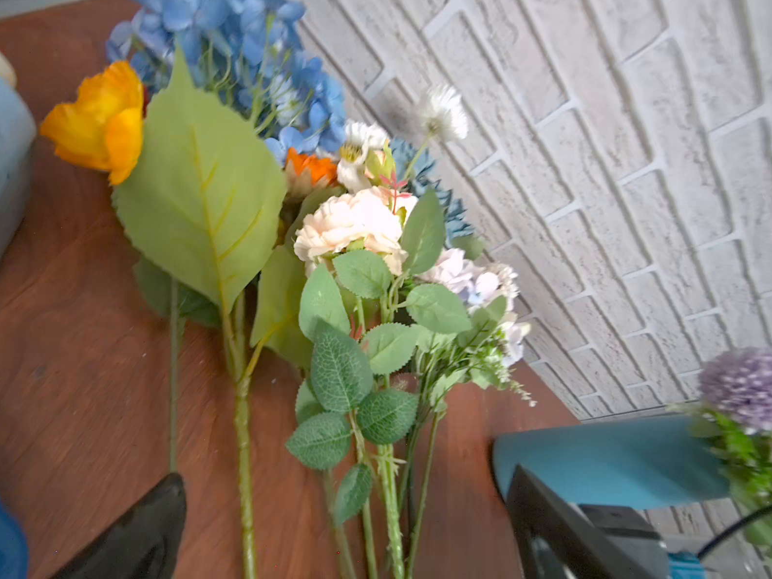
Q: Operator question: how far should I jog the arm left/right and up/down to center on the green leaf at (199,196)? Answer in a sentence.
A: The horizontal and vertical correction to target the green leaf at (199,196) is 88 millimeters left and 51 millimeters up.
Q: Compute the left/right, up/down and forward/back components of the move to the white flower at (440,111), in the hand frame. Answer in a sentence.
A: Relative to the gripper's fingertips, the white flower at (440,111) is positioned 102 millimeters right, 99 millimeters up and 331 millimeters forward.
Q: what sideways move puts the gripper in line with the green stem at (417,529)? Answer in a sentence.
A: To line the gripper up with the green stem at (417,529), it needs to move 64 millimeters right.
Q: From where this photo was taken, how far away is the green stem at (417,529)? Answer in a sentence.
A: Along the camera's viewing axis, the green stem at (417,529) is 294 millimeters out.
